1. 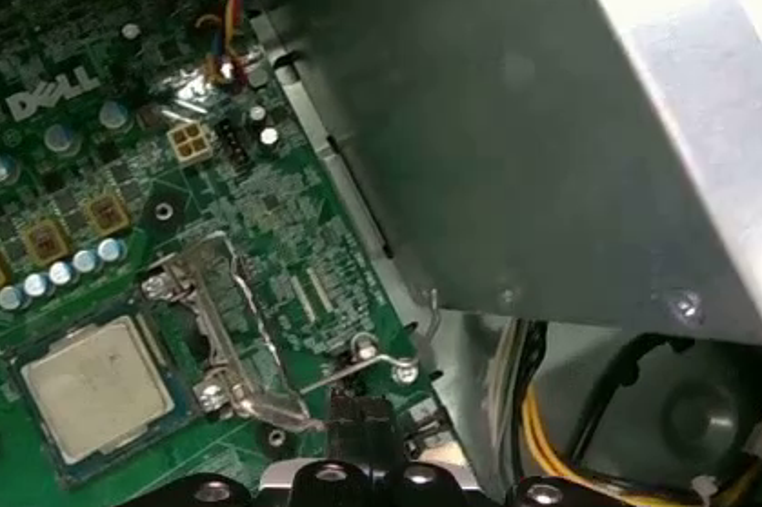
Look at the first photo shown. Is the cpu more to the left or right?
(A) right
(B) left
(B) left
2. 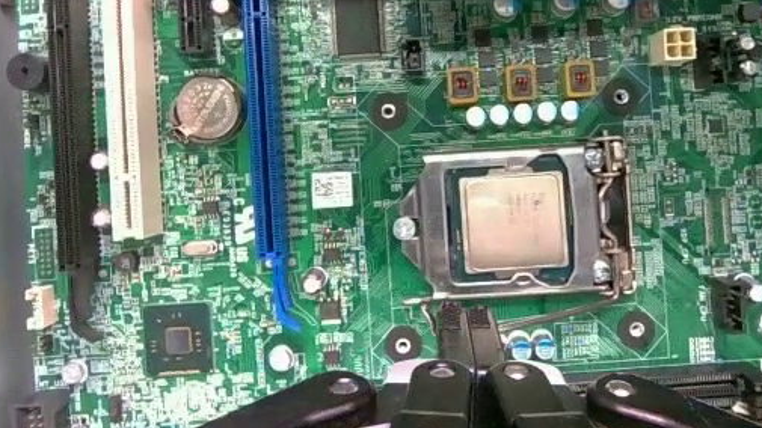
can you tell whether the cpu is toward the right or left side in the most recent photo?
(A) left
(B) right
(B) right
